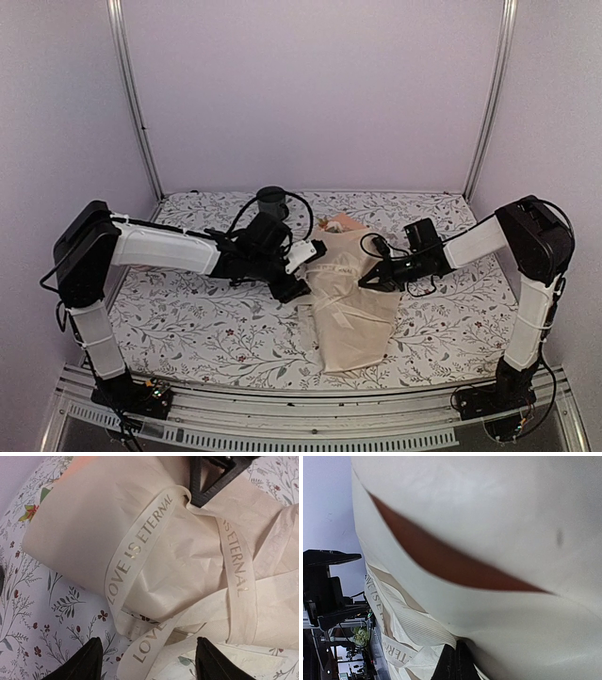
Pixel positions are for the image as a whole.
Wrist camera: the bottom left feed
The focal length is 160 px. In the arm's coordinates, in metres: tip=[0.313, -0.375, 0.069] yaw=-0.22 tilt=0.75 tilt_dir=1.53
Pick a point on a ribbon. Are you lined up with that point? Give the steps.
Ribbon: at (135, 549)
Going straight down, the gripper lands at: (151, 642)
Gap right in the image: about -0.011 m
Gap up in the image: about 0.069 m
Image right, in the arm's axes = (cos(yaw), sin(yaw)) = (cos(-0.22), sin(-0.22)) = (0.976, -0.218)
Image up, in the arm's axes = (-sin(yaw), cos(yaw)) = (0.218, 0.976)
Move = gap right * image right + gap up * image up = -0.011 * (0.976, -0.218) + 0.069 * (0.218, 0.976) = (0.004, 0.070) m
New position = tip + move = (0.313, -0.375) + (0.004, 0.070) = (0.317, -0.305) m
Distance to move = sqrt(0.004^2 + 0.070^2) = 0.070 m
Lined up (within 0.02 m)? 0.070 >= 0.02, so no
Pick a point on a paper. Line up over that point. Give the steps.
Paper: at (79, 530)
Going straight down, the gripper lands at: (151, 642)
Gap right in the image: about -0.059 m
Gap up in the image: about 0.087 m
Image right, in the arm's axes = (cos(yaw), sin(yaw)) = (cos(-0.22), sin(-0.22)) = (0.976, -0.218)
Image up, in the arm's axes = (-sin(yaw), cos(yaw)) = (0.218, 0.976)
Move = gap right * image right + gap up * image up = -0.059 * (0.976, -0.218) + 0.087 * (0.218, 0.976) = (-0.039, 0.098) m
New position = tip + move = (0.313, -0.375) + (-0.039, 0.098) = (0.274, -0.277) m
Distance to move = sqrt((-0.039)^2 + 0.098^2) = 0.105 m
Lined up before the move (within 0.02 m)? 0.105 >= 0.02, so no
